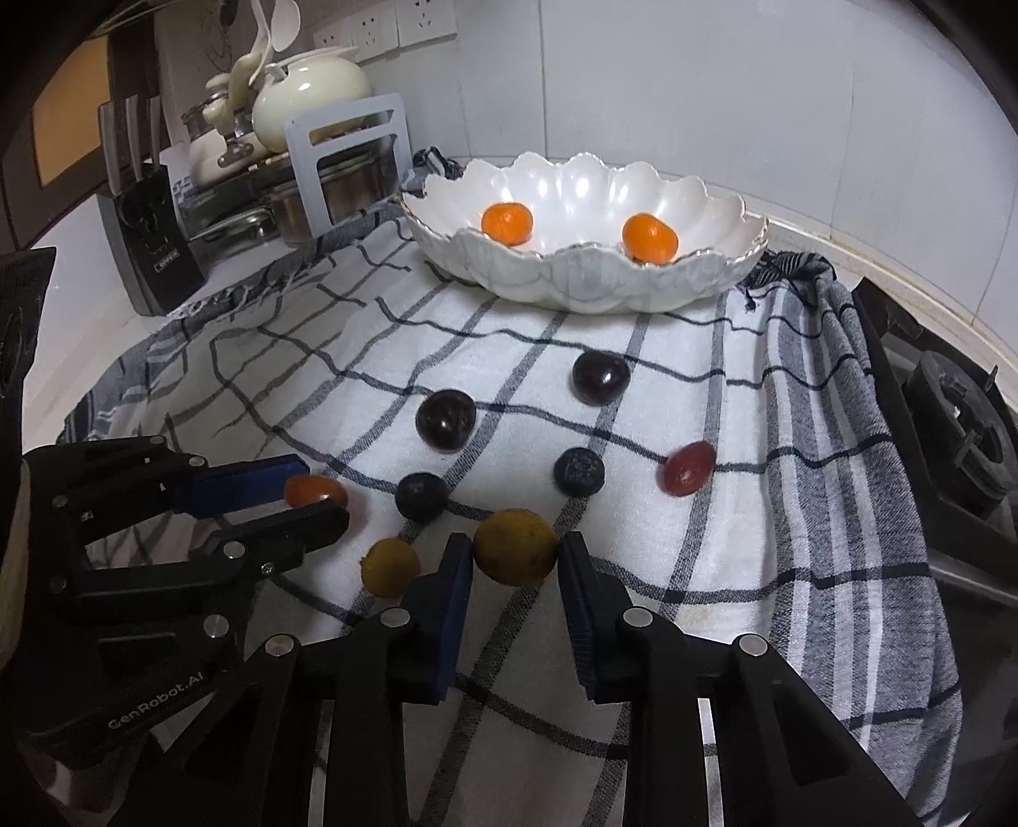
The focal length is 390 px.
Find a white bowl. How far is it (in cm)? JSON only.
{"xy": [574, 265], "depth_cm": 17.7}
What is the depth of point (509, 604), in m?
0.14
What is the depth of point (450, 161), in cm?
41.1
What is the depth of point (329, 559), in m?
0.15
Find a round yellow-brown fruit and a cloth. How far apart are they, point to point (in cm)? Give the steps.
Round yellow-brown fruit: pixel (514, 544), depth ≈ 11.7 cm
Cloth: pixel (800, 546), depth ≈ 12.1 cm
Difference in the image plane ≈ 11.4 cm
Depth difference = 12.1 - 11.7 = 0.4 cm
Straight-line distance = √(difference in the image plane² + depth difference²) = √(11.4² + 0.4²) = 11.4 cm
